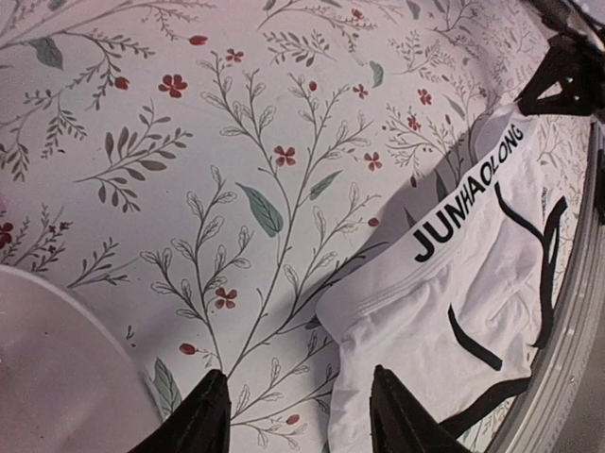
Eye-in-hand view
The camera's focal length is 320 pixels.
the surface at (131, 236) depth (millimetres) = 146
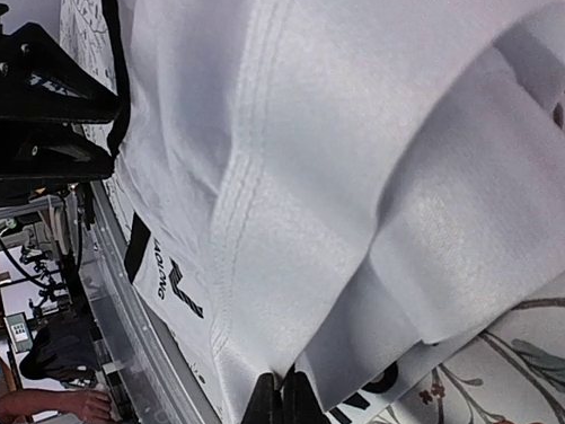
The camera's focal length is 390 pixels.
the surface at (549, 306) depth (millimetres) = 55
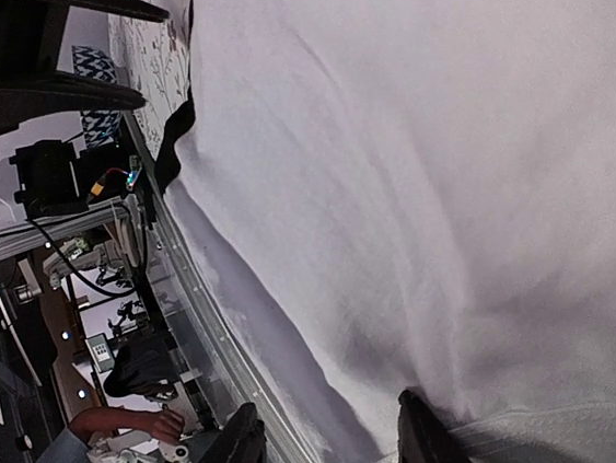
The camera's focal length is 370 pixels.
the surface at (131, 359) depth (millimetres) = 2478
